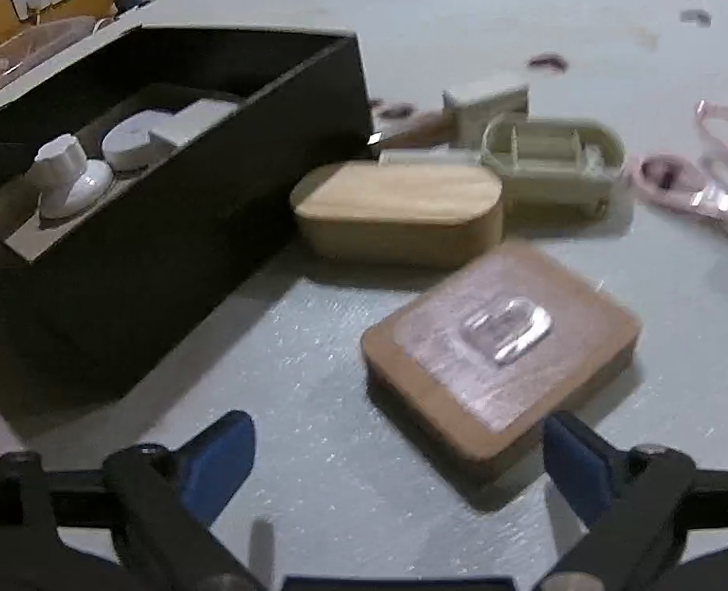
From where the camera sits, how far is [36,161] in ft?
1.024

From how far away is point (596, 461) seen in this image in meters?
0.103

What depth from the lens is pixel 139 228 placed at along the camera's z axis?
203 millimetres

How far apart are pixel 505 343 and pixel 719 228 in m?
0.124

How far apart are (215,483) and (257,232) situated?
15.2 cm

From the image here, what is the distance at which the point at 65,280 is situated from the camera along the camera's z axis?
0.185 meters

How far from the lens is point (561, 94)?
1.074 feet

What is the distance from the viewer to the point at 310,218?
236 millimetres

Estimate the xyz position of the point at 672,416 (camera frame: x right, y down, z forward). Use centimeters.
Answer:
(9.8, 4.0, 16.8)

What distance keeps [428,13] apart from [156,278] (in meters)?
0.374

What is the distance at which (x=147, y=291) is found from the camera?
0.215 m

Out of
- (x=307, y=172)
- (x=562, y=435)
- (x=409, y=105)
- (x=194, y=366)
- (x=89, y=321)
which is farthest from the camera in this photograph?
(x=409, y=105)

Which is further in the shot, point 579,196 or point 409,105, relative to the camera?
point 409,105

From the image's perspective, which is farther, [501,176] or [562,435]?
[501,176]

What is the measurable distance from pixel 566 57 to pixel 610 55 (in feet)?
0.108

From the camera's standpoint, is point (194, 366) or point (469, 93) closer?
point (194, 366)

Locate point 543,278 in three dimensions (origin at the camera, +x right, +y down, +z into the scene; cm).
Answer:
(6.3, -0.6, 20.0)

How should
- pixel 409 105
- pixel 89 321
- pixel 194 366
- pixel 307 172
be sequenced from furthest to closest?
pixel 409 105, pixel 307 172, pixel 194 366, pixel 89 321

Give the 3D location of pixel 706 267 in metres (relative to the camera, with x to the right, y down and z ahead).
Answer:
(0.138, -0.010, 0.209)

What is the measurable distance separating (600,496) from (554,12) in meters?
0.446

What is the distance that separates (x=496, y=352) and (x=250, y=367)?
92mm

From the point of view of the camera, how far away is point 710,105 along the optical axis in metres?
0.296

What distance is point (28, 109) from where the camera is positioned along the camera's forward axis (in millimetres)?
327
